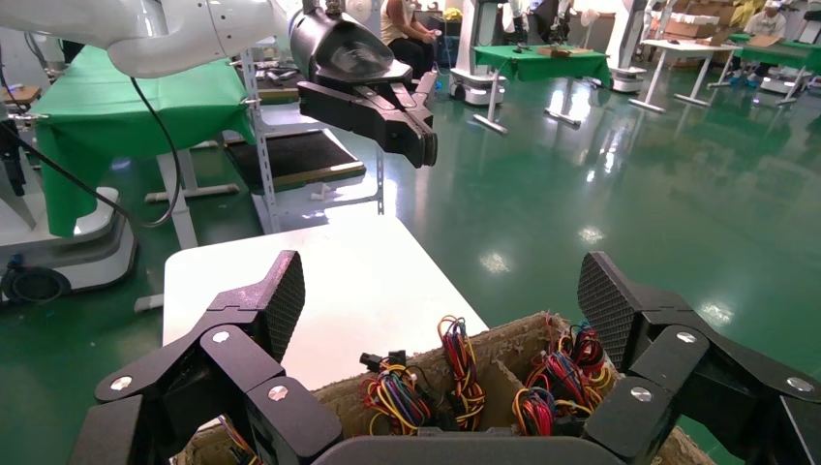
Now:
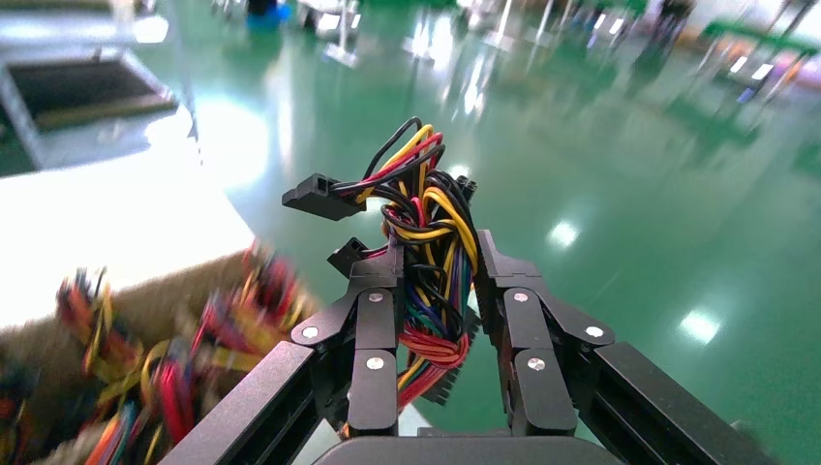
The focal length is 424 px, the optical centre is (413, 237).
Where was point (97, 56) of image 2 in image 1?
[305, 130]
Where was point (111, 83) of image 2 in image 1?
[318, 152]
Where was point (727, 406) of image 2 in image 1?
out of view
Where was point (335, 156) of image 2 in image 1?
[486, 216]
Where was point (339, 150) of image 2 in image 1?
[489, 210]
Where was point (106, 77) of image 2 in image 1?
[313, 147]
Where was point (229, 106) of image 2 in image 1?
[391, 167]
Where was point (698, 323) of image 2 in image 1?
out of view
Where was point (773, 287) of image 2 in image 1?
out of view
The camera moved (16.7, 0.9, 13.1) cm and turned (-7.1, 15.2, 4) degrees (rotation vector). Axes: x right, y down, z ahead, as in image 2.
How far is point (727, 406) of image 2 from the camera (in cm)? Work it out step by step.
Same point in image 1: out of view, so can't triangulate
Depth: about 141.6 cm
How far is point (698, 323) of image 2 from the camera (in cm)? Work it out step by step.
Same point in image 1: out of view, so can't triangulate
Depth: about 168.9 cm
